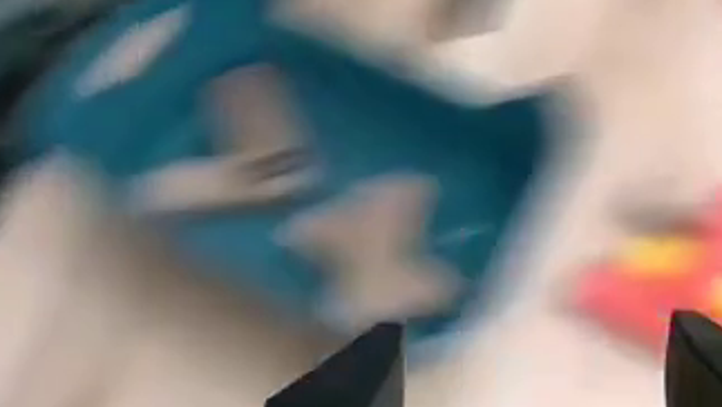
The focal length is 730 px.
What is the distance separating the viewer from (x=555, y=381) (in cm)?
32.7

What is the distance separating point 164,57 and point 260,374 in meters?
0.161

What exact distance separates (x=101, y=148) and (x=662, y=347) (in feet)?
0.928

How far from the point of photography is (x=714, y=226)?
33.6 cm

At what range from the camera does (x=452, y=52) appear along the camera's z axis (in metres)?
0.427

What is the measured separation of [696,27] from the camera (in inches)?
17.33

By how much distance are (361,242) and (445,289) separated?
0.154 ft

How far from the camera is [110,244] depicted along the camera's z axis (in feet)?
1.186

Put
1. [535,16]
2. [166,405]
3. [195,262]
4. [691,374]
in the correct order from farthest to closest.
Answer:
[535,16] → [195,262] → [166,405] → [691,374]

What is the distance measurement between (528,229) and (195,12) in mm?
196

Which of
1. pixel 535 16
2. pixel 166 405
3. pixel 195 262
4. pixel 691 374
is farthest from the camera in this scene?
pixel 535 16

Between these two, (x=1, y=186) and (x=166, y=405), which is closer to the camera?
(x=166, y=405)

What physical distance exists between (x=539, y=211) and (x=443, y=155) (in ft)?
0.190

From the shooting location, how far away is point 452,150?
0.373 m

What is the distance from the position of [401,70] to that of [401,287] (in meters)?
0.107

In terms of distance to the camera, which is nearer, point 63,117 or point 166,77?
point 63,117

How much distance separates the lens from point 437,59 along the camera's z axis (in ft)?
1.390

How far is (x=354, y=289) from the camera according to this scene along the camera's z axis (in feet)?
1.098

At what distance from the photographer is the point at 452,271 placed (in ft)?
1.151

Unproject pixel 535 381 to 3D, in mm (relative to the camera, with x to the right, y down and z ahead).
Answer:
(81, 82, 328)

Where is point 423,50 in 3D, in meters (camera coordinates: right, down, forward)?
(0.038, -0.090, 0.427)

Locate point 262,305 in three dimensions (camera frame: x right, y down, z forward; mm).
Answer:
(-45, 48, 346)

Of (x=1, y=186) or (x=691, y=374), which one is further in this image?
(x=1, y=186)
